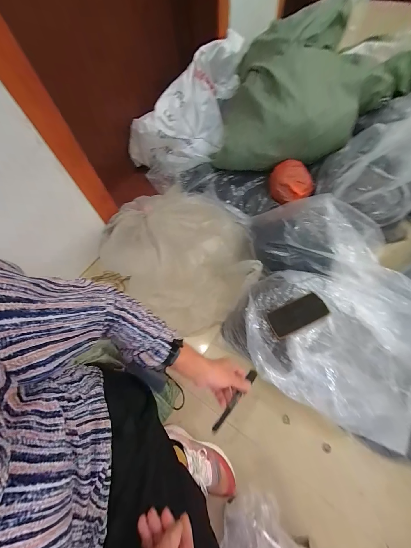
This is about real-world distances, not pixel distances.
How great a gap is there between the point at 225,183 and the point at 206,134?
1.021ft

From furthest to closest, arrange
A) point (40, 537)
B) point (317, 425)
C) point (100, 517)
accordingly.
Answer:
1. point (317, 425)
2. point (100, 517)
3. point (40, 537)

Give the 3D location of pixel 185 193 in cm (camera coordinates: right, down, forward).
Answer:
(-9.3, -38.1, 103.3)

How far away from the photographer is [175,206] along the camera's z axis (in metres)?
0.95

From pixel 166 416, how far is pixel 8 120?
79.0 cm

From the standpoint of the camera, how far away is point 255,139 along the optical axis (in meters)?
0.87

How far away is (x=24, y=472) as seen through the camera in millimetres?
148

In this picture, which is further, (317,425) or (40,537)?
(317,425)

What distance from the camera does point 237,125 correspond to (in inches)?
37.87

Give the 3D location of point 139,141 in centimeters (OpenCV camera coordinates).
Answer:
(-29.8, -59.8, 98.4)

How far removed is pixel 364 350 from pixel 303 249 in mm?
329

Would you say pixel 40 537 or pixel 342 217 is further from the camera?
pixel 342 217

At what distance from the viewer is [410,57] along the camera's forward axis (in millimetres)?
1138

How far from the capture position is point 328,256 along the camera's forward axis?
0.70 meters

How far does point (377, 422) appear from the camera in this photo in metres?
0.49

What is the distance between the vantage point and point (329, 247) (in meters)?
0.70

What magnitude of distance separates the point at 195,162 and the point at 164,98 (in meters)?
0.31

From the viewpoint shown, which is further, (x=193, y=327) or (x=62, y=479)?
(x=193, y=327)

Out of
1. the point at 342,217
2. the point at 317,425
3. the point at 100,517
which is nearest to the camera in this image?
the point at 100,517

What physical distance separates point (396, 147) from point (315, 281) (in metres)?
0.60

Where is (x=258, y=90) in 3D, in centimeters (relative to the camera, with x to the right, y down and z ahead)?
(20.9, -72.8, 87.0)

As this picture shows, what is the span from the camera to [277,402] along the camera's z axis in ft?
2.21

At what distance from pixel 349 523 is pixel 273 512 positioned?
0.918 ft
